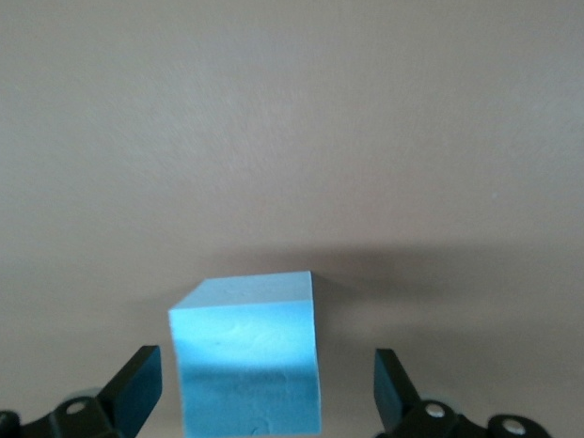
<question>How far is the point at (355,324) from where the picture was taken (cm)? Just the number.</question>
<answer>20.7</answer>
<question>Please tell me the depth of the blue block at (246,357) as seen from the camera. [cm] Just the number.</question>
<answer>14.5</answer>
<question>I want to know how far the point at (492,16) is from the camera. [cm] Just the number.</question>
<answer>19.5</answer>
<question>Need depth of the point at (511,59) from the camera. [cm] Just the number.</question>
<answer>19.6</answer>
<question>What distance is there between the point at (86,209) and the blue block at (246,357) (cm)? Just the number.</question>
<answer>13.3</answer>
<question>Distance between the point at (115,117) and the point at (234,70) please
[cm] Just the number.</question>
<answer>7.2</answer>
